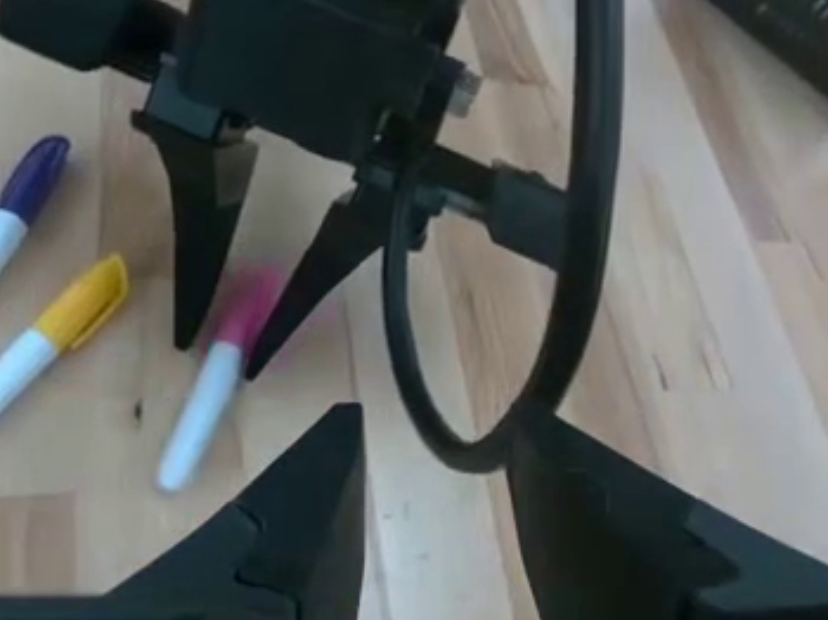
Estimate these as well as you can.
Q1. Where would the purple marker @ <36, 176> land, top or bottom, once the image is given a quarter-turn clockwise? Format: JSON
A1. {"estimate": "top"}

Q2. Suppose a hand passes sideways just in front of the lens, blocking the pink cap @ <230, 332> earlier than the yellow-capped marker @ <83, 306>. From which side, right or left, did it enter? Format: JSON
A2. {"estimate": "right"}

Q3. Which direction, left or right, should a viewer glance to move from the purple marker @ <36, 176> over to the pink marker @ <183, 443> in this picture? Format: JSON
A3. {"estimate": "right"}

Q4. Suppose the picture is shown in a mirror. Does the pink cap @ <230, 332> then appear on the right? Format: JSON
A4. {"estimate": "yes"}

